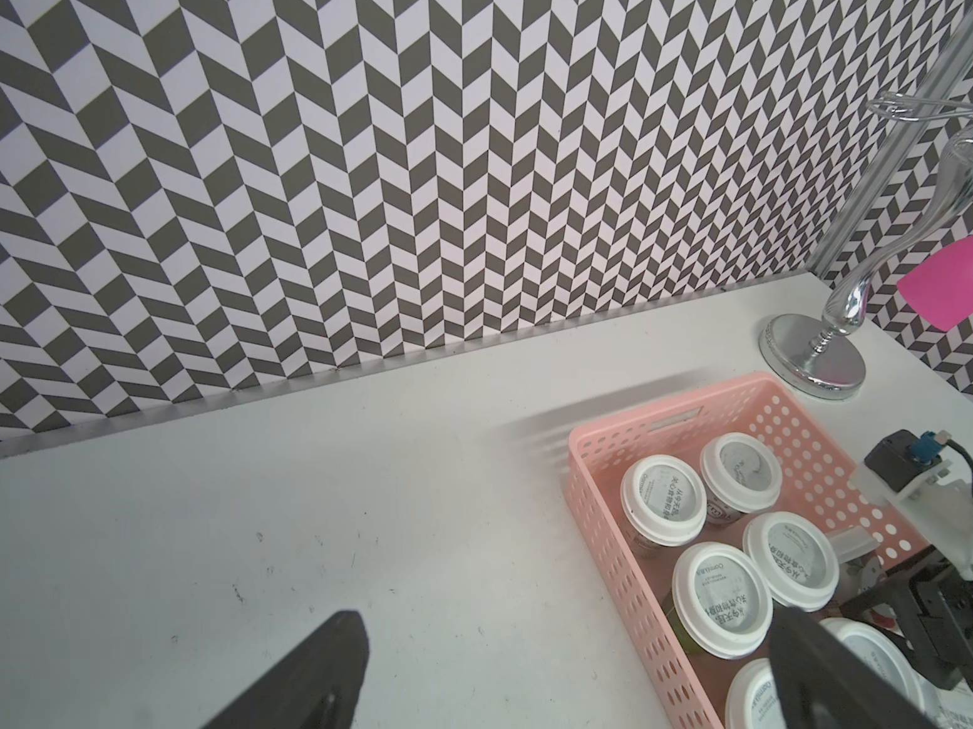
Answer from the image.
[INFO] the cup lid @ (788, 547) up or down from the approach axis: down
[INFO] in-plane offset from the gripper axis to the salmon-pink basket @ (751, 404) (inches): right 9.0, down 5.8
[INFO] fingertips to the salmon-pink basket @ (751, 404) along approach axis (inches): 13.7
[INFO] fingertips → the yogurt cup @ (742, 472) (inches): 13.4
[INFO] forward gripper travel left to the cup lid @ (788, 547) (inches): 7.3
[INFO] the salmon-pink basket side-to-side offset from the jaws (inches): right 9.0
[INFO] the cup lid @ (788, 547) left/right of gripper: right
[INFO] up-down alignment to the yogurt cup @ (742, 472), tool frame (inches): down 6.1
